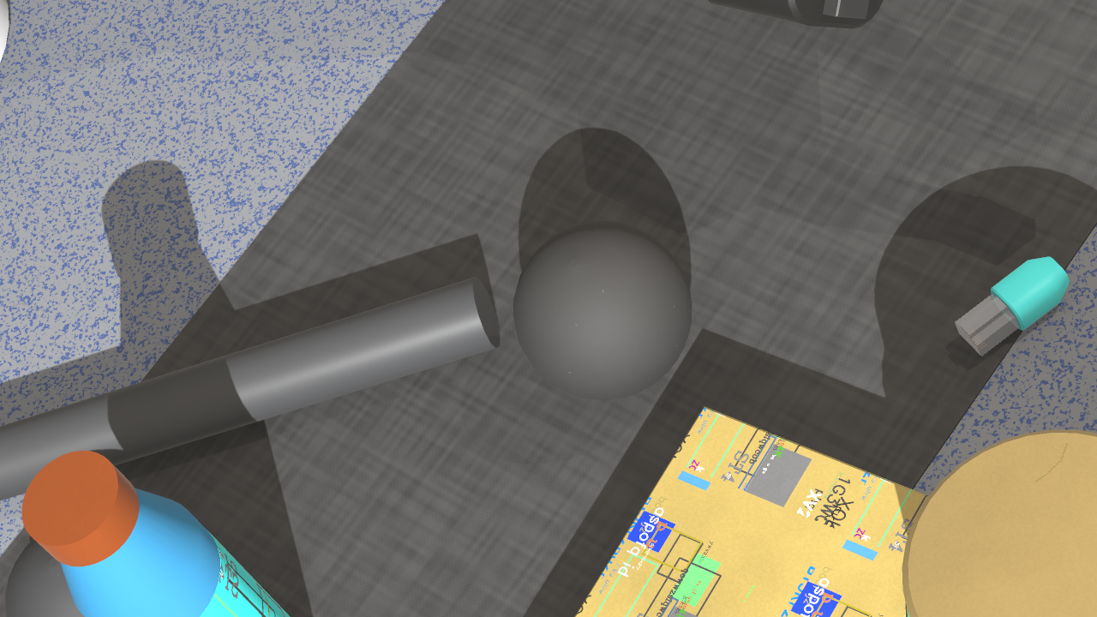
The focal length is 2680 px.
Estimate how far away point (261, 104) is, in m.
0.988
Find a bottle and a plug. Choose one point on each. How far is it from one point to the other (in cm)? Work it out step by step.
Bottle: pixel (134, 547), depth: about 75.5 cm
Plug: pixel (1014, 303), depth: about 81.9 cm
Difference in the image plane: about 26.8 cm
Depth difference = 81.9 - 75.5 = 6.4 cm
Straight-line distance = sqrt(difference in the image plane^2 + depth difference^2) = sqrt(26.8^2 + 6.4^2) = 27.6 cm
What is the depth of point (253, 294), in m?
0.940
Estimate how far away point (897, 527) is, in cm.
76.6
